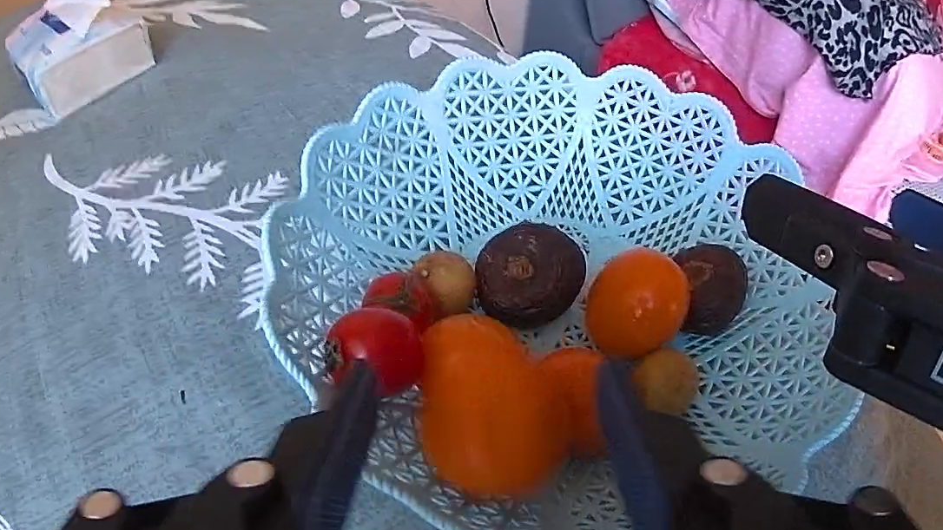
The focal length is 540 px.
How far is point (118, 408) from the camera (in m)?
0.16
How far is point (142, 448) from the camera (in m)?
0.15
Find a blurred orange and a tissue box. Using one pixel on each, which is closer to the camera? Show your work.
Blurred orange: pixel (483, 411), depth ≈ 13.6 cm
Tissue box: pixel (81, 56), depth ≈ 26.9 cm
Compare the depths: 13.6 < 26.9
Closer to the camera: blurred orange
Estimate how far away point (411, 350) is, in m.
0.15
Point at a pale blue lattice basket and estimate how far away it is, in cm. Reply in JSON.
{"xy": [537, 146], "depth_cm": 25.4}
